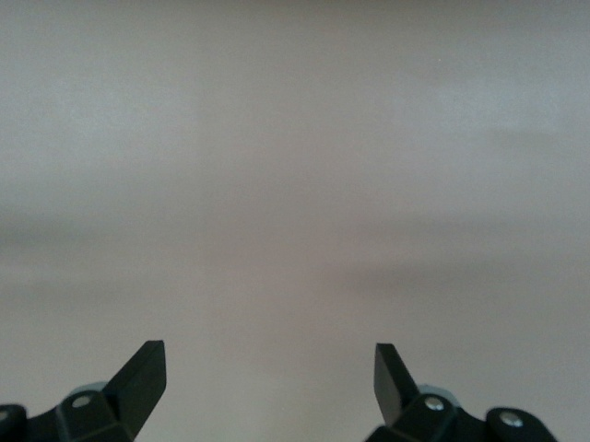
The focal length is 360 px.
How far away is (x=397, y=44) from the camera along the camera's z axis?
51.6cm

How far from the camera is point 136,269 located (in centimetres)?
56.1

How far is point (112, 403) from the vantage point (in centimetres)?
11.3

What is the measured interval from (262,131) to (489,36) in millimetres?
363

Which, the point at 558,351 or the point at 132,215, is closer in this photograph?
the point at 132,215

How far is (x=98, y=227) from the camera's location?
0.545m

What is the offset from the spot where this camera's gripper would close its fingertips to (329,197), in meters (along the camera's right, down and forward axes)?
(0.061, -0.098, 0.390)

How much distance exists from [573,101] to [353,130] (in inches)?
13.59

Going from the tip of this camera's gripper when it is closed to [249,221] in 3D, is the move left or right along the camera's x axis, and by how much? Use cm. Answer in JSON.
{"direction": "left", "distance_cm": 6.4}

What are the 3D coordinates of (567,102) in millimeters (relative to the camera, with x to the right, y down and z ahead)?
(416, -185, 544)

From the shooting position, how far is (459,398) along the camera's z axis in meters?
0.636

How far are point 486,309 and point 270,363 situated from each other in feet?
1.243

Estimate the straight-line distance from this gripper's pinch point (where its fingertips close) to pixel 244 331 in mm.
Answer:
450

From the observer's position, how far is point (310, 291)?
0.582 metres

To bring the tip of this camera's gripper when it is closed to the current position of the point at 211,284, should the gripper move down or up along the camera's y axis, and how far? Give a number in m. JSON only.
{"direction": "down", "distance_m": 0.039}

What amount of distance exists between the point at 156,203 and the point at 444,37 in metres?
0.494

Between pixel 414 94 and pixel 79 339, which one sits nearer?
pixel 414 94

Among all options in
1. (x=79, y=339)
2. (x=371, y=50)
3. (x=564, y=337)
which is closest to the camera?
(x=371, y=50)

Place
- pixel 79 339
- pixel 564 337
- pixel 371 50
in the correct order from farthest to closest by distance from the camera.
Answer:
1. pixel 564 337
2. pixel 79 339
3. pixel 371 50

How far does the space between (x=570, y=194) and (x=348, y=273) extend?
0.381 meters

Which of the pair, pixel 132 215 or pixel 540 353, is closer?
pixel 132 215

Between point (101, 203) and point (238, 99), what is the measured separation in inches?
10.19

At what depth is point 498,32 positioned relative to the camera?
520 millimetres

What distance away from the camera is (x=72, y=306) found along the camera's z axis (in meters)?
0.567

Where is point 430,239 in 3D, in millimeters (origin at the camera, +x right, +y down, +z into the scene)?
(216, 28, 576)

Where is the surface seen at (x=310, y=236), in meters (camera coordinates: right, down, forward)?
(0.020, 0.022, 0.564)

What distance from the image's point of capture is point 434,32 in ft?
1.690
